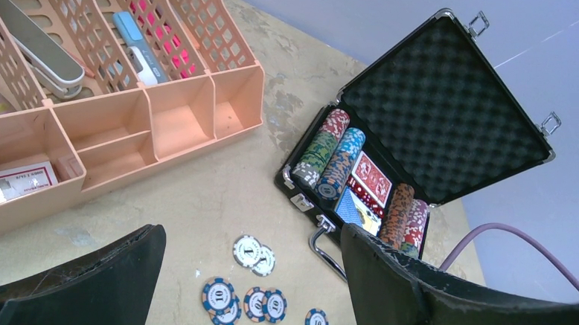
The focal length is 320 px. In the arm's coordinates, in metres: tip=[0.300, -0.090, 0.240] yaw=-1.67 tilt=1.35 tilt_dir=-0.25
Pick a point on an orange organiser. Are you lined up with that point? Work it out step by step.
Orange organiser: pixel (60, 136)
Where the gripper would land, going straight down: (134, 288)
Error right in the image: about -0.095 m
Error up in the image: about 0.098 m
Image right, in the arm's axes = (cos(yaw), sin(yaw)) = (cos(-1.67), sin(-1.67)) = (-0.099, -0.995)
Image up, in the arm's axes = (-sin(yaw), cos(yaw)) = (0.995, -0.099)
Move = error right * image right + error up * image up = -0.095 * (-0.099, -0.995) + 0.098 * (0.995, -0.099) = (0.107, 0.085) m
New position = tip + move = (0.300, -0.090) + (0.107, 0.085) = (0.407, -0.005) m
Distance to move = sqrt(0.107^2 + 0.085^2) = 0.137 m
Lined up (within 0.02 m)? 0.137 >= 0.02, so no
